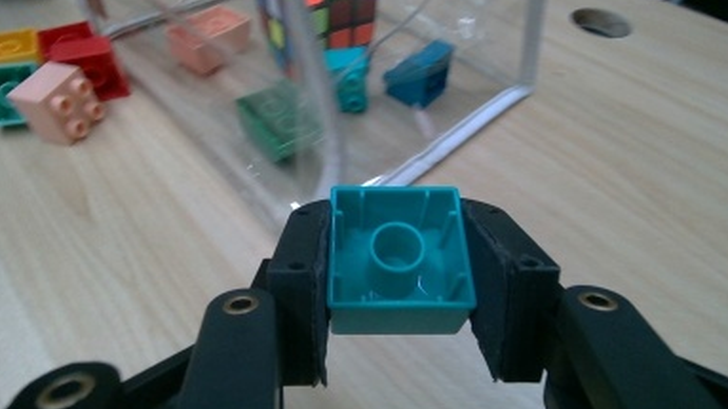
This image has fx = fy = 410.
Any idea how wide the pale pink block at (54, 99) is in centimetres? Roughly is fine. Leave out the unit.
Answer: 4
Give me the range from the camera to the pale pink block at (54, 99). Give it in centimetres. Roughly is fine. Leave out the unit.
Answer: 22
